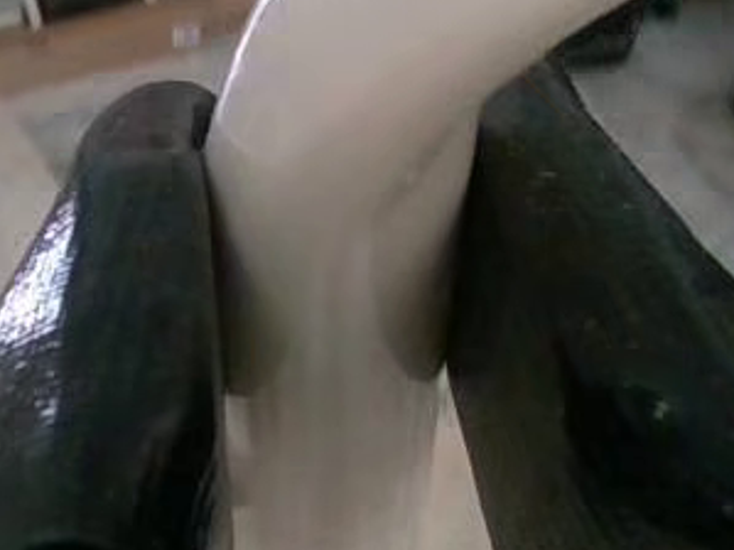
Along the camera's viewing axis, the surface at (376, 509) is 11 cm out.
The straight-line distance between the surface at (308, 524) and the surface at (394, 158) is 5 cm.
The distance from the surface at (364, 315) to the surface at (376, 509) is 4 cm.
The camera's distance to the surface at (364, 315) comes out to 8 cm.
The scene depth at the surface at (295, 472) is 9 cm.
